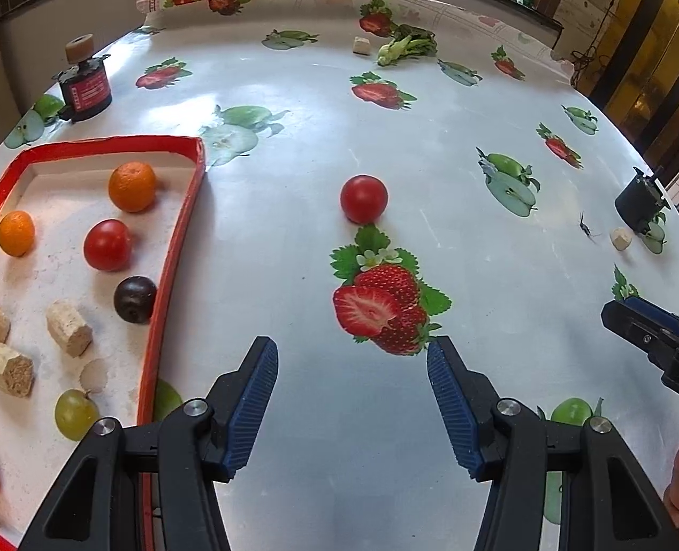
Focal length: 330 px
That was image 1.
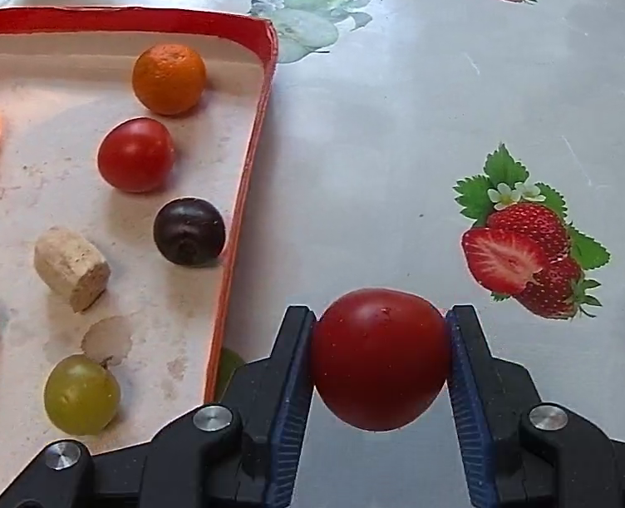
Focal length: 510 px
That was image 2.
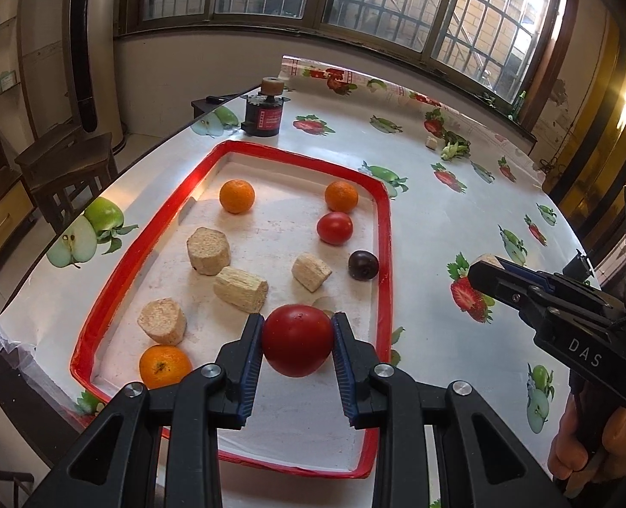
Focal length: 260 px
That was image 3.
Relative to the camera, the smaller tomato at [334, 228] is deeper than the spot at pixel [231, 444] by 11.1cm.
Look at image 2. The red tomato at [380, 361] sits 10.4cm from the camera.
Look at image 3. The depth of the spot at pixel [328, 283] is 22.9cm.
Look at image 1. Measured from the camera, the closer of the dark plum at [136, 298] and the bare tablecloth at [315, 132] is the dark plum.
